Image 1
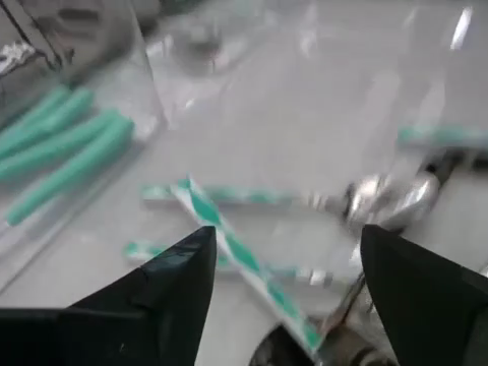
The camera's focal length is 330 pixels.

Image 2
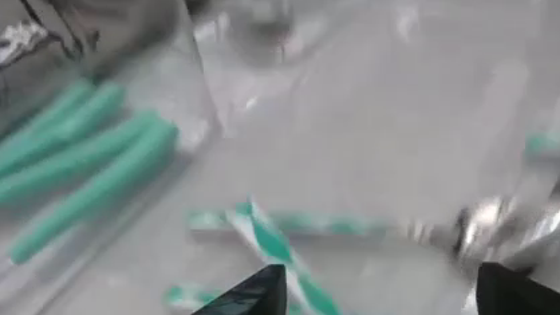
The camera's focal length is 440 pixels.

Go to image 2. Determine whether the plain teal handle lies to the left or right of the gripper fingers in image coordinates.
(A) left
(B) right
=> (A)
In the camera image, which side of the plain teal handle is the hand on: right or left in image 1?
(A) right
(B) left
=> (A)
